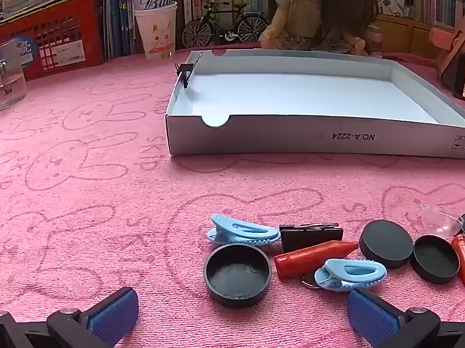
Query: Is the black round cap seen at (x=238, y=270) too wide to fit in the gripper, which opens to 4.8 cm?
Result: Nope.
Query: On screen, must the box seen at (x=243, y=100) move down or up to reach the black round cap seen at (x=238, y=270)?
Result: down
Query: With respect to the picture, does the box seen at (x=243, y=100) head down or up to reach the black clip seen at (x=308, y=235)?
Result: down
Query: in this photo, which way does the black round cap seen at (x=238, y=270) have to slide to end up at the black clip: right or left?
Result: right
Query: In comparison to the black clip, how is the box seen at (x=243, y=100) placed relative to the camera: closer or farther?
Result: farther
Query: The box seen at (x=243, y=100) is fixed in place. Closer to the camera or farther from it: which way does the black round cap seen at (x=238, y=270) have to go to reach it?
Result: farther
